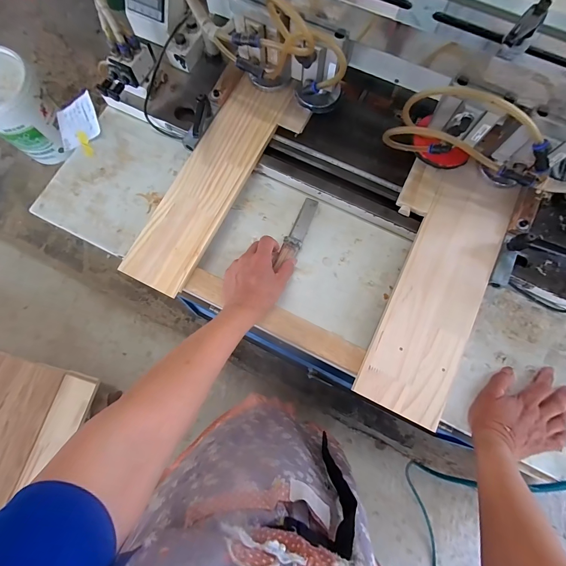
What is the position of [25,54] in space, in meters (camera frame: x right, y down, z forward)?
(-1.468, -1.304, 1.741)

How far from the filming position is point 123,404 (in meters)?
0.250

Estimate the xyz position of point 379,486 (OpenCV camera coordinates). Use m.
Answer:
(0.363, 0.766, 1.150)

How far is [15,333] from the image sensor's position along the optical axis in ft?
3.835

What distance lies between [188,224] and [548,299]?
580mm

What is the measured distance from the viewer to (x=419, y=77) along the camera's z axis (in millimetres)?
507

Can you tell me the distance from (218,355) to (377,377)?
0.225 meters

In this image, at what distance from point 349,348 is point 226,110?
452 mm

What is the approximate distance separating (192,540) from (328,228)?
17.09 inches

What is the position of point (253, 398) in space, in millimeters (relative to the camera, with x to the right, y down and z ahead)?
(-76, 296, 780)

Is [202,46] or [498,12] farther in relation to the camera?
[202,46]

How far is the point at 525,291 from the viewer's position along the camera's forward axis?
492mm

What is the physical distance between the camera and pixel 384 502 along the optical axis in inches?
45.06

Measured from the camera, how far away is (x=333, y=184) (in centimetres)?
51.2

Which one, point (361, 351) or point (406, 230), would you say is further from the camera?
point (406, 230)

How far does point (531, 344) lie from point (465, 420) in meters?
0.162

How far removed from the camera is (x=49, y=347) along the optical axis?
117.2cm

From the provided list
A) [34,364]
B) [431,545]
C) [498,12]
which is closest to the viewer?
[498,12]

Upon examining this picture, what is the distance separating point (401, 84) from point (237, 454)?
2.177ft

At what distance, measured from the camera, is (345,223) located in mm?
525

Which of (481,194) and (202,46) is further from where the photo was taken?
(202,46)

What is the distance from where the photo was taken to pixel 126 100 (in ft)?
1.856

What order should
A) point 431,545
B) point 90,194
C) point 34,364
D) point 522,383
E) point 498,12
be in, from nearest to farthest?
1. point 498,12
2. point 522,383
3. point 90,194
4. point 34,364
5. point 431,545
